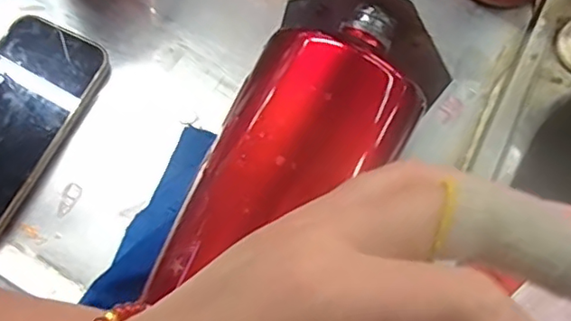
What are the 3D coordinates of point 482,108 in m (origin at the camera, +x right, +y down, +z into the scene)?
(0.134, -0.036, 0.438)

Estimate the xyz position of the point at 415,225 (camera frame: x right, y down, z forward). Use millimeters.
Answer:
(35, 18, 172)

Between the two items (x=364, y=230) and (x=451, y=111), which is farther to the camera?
(x=451, y=111)

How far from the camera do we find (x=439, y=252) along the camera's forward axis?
171mm

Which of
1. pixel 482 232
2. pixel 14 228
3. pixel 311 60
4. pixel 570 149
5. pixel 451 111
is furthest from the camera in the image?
pixel 570 149

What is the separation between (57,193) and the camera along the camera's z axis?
37.0 centimetres

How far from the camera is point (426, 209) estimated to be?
0.173m

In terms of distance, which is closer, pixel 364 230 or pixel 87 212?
pixel 364 230

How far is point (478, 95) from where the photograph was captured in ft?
1.444

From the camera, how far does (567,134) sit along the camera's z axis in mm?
581

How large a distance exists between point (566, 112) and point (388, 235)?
0.467 metres

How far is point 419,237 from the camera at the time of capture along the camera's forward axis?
0.560 ft

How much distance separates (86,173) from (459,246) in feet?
0.928

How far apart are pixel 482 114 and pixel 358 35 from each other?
16.5 centimetres

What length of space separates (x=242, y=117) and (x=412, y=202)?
0.134 m

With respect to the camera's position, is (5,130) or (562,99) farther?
(562,99)

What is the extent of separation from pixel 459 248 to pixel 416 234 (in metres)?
0.012

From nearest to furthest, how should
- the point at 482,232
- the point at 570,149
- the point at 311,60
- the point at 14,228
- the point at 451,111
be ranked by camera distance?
1. the point at 482,232
2. the point at 311,60
3. the point at 14,228
4. the point at 451,111
5. the point at 570,149

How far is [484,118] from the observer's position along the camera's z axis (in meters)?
0.435

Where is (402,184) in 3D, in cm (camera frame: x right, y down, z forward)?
(3.3, 0.7, 18.0)

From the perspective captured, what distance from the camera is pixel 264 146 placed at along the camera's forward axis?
278mm

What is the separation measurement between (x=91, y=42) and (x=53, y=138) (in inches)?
3.30

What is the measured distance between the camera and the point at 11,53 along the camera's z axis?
0.382 m
